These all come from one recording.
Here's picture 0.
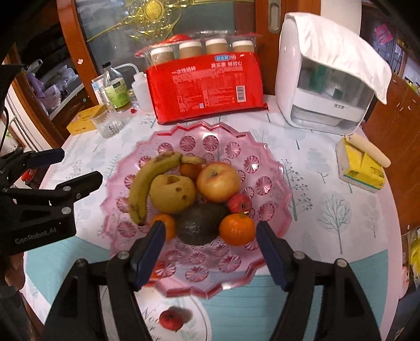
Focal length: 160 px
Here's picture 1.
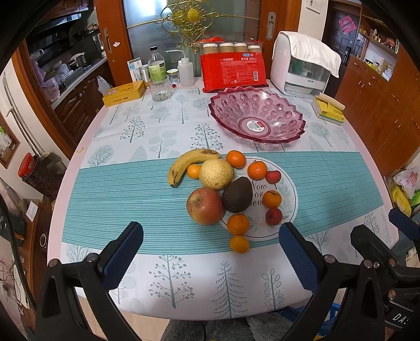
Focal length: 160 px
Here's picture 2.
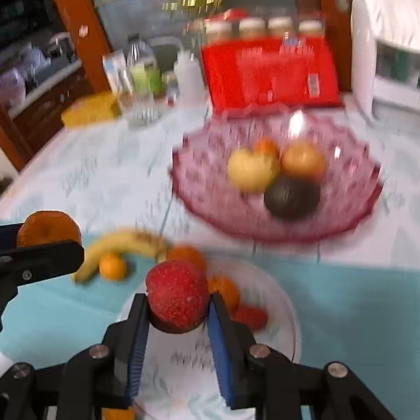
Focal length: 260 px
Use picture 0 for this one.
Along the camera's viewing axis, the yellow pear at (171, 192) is 216 millimeters out.
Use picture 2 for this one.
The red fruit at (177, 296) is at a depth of 105 millimeters.
